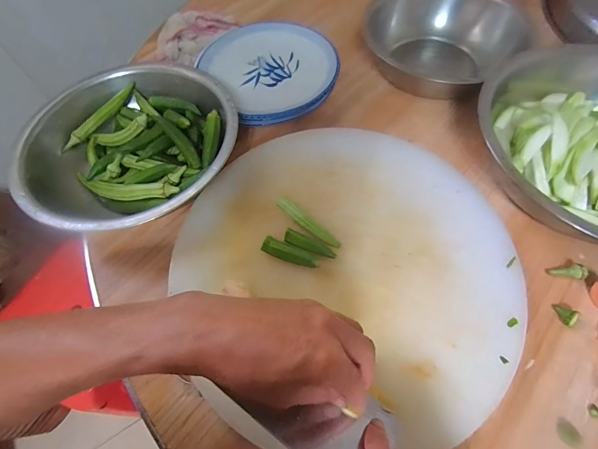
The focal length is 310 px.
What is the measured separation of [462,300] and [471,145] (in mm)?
262

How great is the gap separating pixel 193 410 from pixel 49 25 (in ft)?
2.81

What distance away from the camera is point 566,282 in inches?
15.49

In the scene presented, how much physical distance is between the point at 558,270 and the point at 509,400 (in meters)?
0.18

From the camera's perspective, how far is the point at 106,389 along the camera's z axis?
62.5 cm

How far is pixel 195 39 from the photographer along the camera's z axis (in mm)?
580

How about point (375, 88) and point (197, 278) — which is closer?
point (197, 278)

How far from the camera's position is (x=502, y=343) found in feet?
1.10

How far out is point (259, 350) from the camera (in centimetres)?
20.3

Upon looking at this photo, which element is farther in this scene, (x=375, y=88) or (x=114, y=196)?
(x=375, y=88)

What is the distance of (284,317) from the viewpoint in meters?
0.22

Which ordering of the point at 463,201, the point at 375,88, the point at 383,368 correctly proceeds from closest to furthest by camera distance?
the point at 383,368 < the point at 463,201 < the point at 375,88

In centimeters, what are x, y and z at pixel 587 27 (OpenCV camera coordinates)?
(55.5, -37.8, 59.9)

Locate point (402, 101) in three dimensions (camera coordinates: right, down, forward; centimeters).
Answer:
(18.1, -21.6, 54.6)

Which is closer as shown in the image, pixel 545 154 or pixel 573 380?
pixel 573 380

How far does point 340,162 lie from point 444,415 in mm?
321

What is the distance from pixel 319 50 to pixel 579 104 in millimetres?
403

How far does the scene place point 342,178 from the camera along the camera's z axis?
439 mm

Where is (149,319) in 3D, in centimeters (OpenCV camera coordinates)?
(-10.4, 6.6, 21.7)

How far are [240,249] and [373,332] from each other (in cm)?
18.3

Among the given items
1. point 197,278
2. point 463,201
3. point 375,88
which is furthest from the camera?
point 375,88

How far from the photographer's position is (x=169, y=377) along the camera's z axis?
0.36m

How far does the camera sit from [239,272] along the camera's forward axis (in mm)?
376
